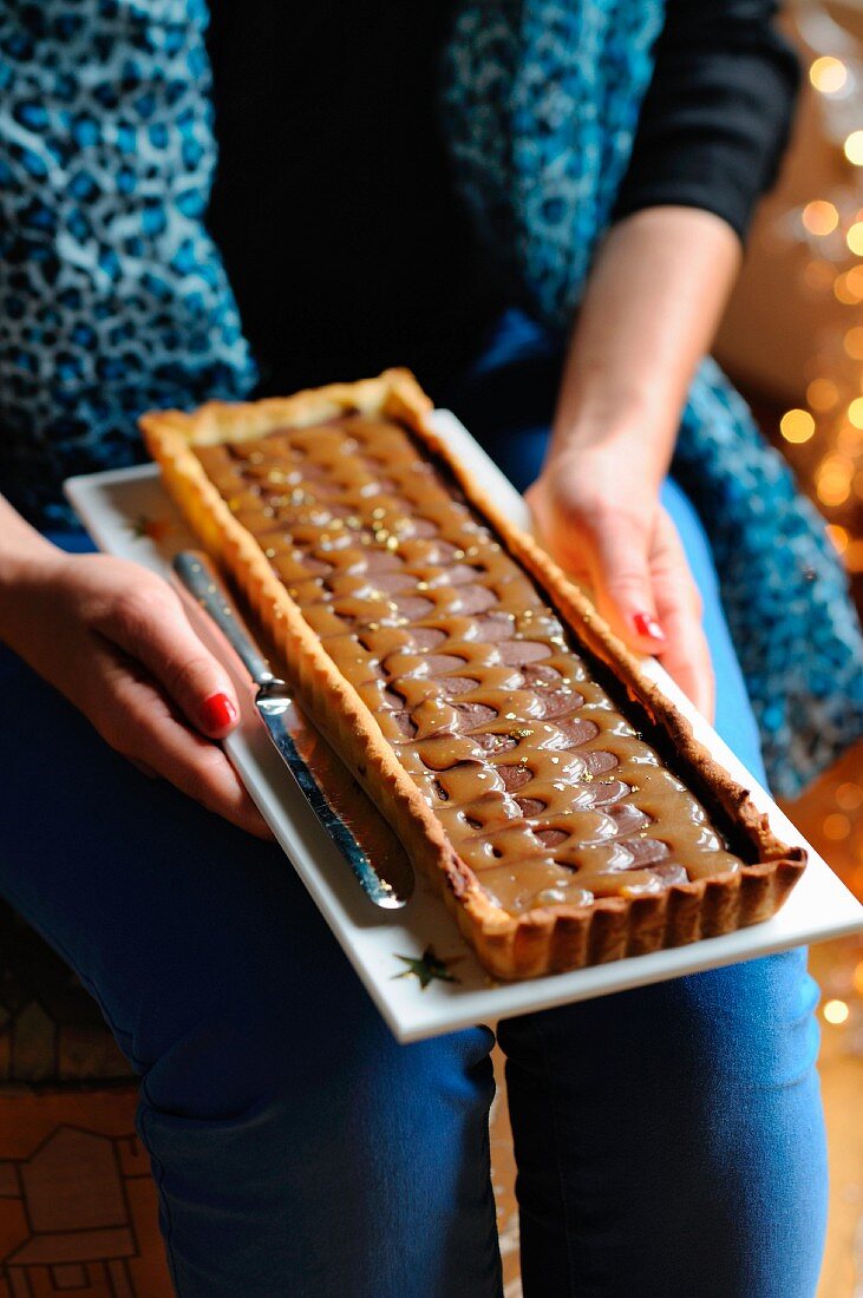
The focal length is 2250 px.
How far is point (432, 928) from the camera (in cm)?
85.7
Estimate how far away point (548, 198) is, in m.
1.185
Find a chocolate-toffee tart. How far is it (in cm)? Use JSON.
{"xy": [469, 682], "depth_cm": 94.3}
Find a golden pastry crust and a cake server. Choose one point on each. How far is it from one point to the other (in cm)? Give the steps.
Golden pastry crust: pixel (379, 760), depth ~ 89.1 cm
Cake server: pixel (278, 722), depth ~ 93.9 cm
Gap in the image plane ~ 4.5 cm
Depth gap = 93.9 - 89.1 = 4.8 cm
Distance = sqrt(gap in the image plane**2 + depth gap**2) = sqrt(4.5**2 + 4.8**2) = 6.6 cm
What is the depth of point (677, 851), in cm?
86.9
